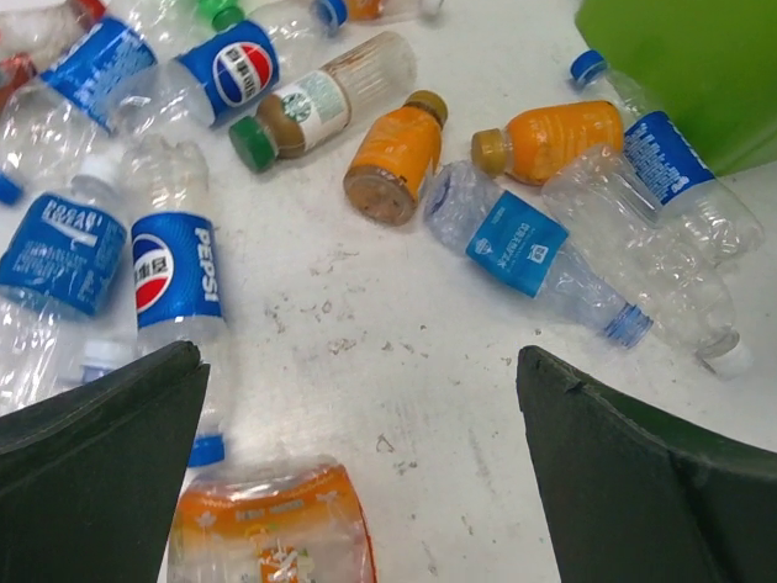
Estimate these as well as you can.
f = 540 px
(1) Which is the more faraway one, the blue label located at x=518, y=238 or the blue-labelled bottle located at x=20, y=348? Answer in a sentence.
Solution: The blue label is further away.
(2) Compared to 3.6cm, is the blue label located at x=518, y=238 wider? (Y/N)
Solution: Y
